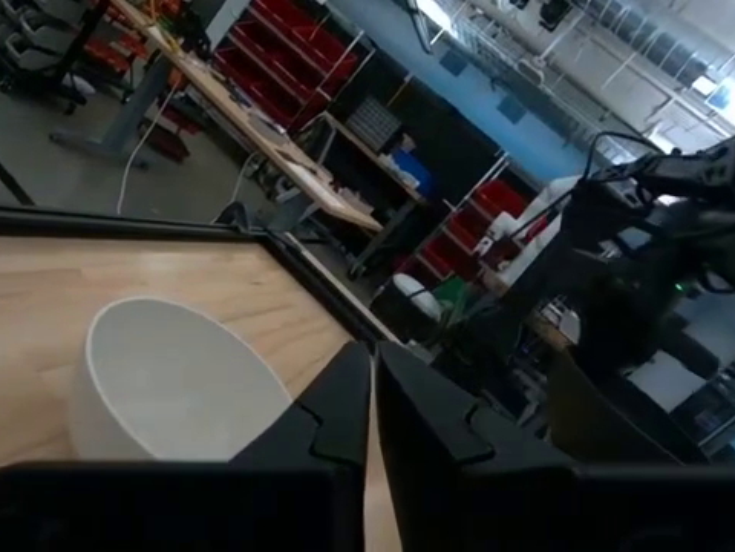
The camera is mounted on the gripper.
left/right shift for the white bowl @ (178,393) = 12 cm left
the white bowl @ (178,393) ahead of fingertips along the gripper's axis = 20 cm
